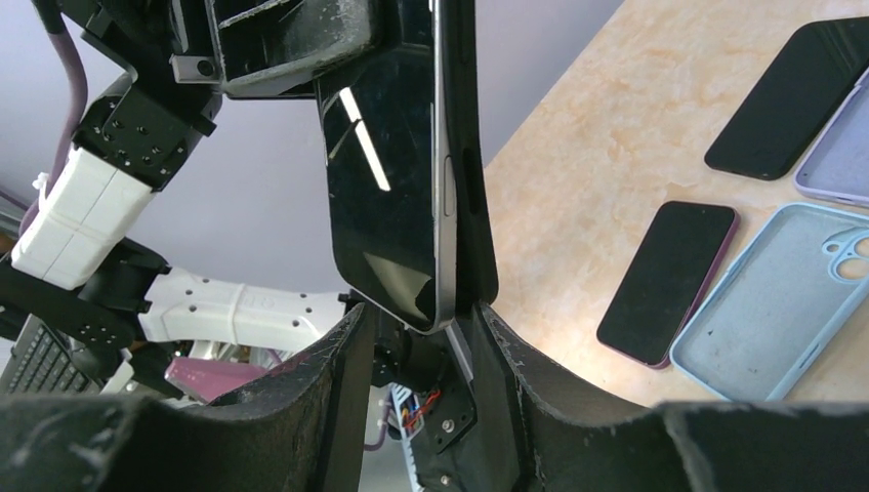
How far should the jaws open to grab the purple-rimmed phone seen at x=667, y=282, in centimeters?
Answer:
It's about 6.9 centimeters across.
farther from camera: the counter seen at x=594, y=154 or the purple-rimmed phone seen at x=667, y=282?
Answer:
The counter is farther.
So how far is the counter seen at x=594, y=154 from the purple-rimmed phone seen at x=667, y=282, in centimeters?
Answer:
Around 21.1 centimeters, point to point.
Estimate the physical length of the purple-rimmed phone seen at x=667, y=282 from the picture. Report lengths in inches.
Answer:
About 5.7 inches, I think.
